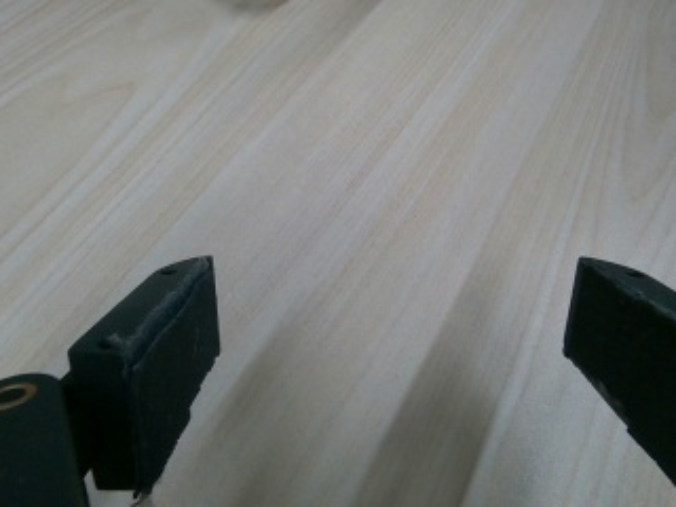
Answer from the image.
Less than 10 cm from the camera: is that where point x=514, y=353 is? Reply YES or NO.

NO

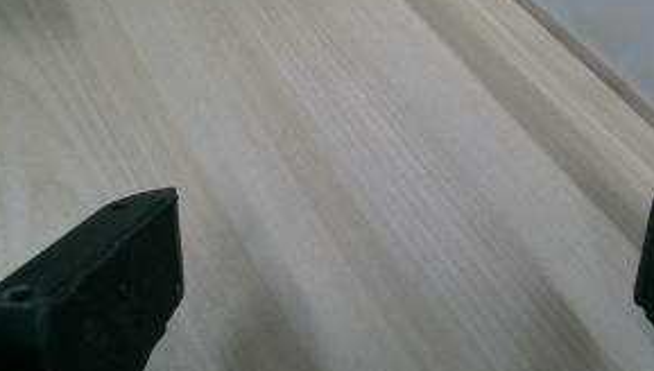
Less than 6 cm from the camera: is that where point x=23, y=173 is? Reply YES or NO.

NO

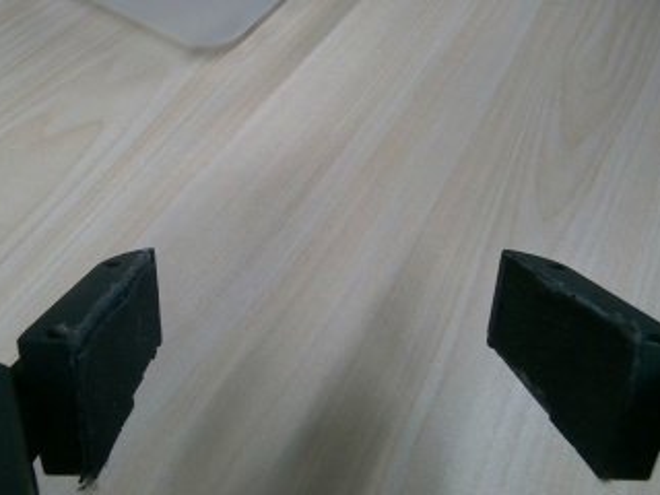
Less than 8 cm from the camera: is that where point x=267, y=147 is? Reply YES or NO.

NO

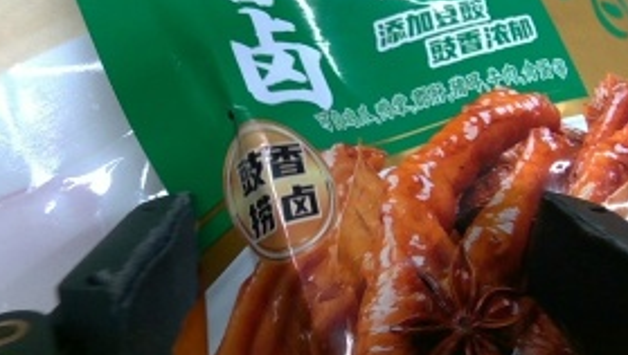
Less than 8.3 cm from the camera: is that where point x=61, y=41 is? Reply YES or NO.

NO

